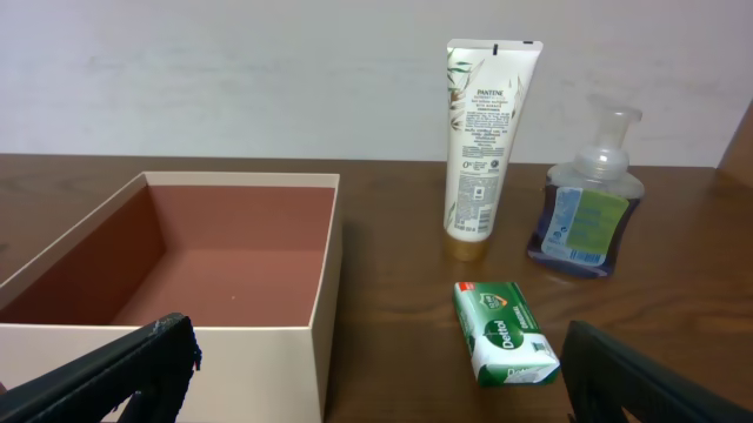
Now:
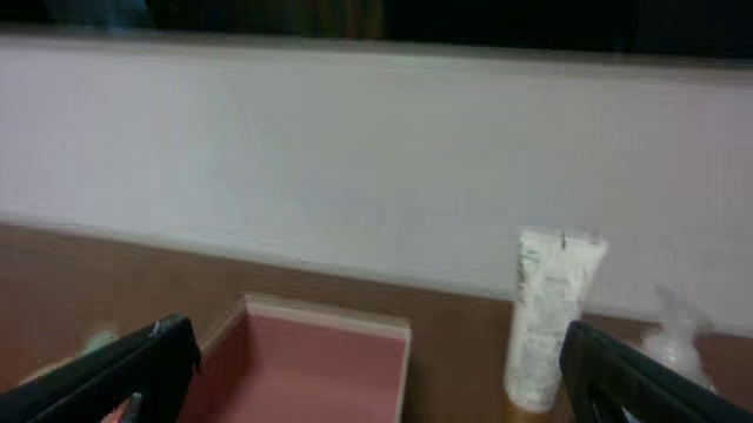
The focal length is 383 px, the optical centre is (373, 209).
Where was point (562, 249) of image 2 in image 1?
[494, 55]
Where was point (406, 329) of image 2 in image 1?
[335, 175]
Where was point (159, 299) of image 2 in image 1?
[44, 201]
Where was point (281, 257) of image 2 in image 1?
[194, 147]
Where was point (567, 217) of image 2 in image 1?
hidden
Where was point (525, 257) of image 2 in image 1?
[455, 71]
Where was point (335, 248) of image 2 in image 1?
[254, 128]
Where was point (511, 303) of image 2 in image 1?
[446, 164]
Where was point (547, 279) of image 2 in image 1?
[480, 92]
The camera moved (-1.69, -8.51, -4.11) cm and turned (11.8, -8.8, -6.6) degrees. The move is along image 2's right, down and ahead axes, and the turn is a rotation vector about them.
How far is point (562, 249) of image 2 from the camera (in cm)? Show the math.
Match in image 1: (494, 55)
Lens distortion: small
Corrected for the turn = (494, 55) rotated by (-11.8, 8.8, 6.6) degrees = (566, 152)
Shift in y = 152 - 249 = -97 px
Pixels from centre = 152 - 209 = -57 px
Depth = (focal length * move down - pixels from centre * move ahead) / shift = (383 * (-8.51) - (-57) * (-4.11)) / (-97) = (-3259.33 - 234.27) / (-97) = -3493.6 / (-97) = 36.0 cm
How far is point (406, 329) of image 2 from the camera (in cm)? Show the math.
Match in image 1: (335, 175)
Lens distortion: small
Corrected for the turn = (335, 175) rotated by (-11.8, 8.8, 6.6) degrees = (394, 253)
Shift in y = 253 - 329 = -76 px
Pixels from centre = 253 - 209 = 44 px
Depth = (focal length * move down - pixels from centre * move ahead) / shift = (383 * (-8.51) - 44 * (-4.11)) / (-76) = (-3259.33 - (-180.84)) / (-76) = -3078.49 / (-76) = 40.5 cm
